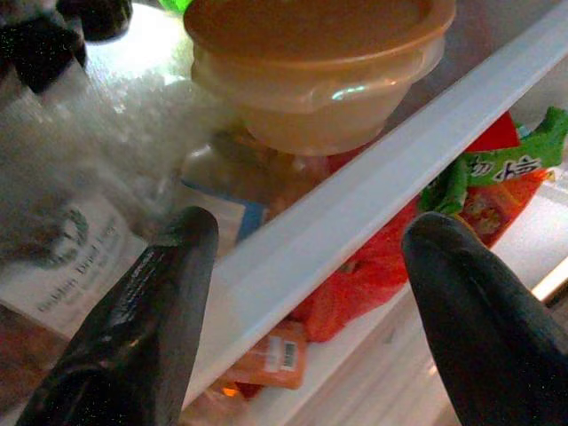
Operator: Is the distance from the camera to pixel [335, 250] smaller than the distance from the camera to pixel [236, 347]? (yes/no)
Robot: no
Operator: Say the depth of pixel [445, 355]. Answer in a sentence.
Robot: It's 8 centimeters away.
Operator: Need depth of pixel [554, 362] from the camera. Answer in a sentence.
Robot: The camera is 6 centimeters from pixel [554, 362].
